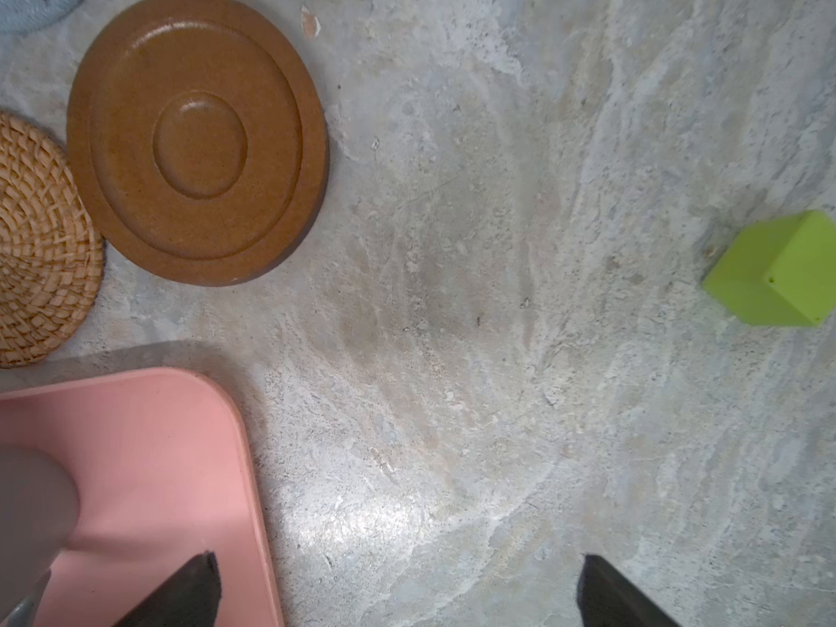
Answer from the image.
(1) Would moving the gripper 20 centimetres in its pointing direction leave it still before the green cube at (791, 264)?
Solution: No.
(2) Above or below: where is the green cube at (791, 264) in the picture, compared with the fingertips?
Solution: In the picture, the green cube at (791, 264) is above the fingertips.
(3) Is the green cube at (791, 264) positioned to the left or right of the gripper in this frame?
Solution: I'd say right.
